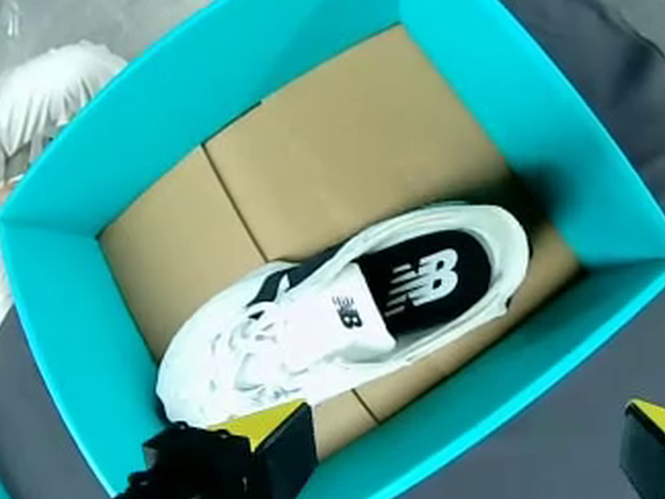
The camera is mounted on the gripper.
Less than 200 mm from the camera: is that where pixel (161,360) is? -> No.
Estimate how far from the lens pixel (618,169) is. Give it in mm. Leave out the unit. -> 191
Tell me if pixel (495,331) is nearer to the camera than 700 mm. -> Yes.
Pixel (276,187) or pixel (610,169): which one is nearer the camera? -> pixel (610,169)
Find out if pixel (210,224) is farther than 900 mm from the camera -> No.
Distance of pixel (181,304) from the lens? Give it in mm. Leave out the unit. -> 364
